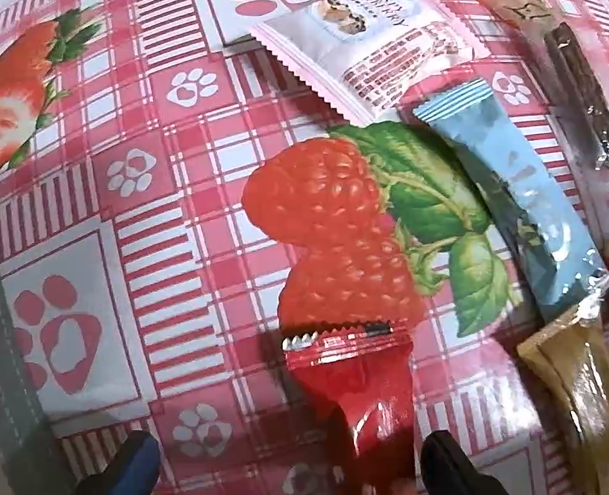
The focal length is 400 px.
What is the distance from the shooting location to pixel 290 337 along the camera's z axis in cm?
11.9

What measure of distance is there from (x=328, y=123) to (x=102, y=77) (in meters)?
0.095

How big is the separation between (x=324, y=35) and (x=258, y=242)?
3.01 inches

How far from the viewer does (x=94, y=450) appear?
0.361 feet

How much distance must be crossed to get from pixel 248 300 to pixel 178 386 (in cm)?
3.6

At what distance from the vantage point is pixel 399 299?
12.2 centimetres

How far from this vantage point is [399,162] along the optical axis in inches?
5.20

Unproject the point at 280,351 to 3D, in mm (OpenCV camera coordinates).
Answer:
(-7, 32, 118)

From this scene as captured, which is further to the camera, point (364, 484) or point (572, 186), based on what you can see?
point (572, 186)

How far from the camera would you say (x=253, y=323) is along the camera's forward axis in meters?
0.120

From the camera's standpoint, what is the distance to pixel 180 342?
0.118 meters

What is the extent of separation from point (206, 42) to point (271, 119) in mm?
48

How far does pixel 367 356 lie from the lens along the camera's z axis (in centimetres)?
10.3

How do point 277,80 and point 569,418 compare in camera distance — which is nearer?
point 569,418

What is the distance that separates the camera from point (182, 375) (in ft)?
0.381

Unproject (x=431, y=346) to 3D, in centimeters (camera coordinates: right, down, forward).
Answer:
(4.1, 3.0, 12.0)

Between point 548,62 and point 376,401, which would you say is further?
point 548,62

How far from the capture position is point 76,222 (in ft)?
0.415

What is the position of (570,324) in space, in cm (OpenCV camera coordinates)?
(9.0, 2.1, 11.0)

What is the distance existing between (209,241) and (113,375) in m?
0.055
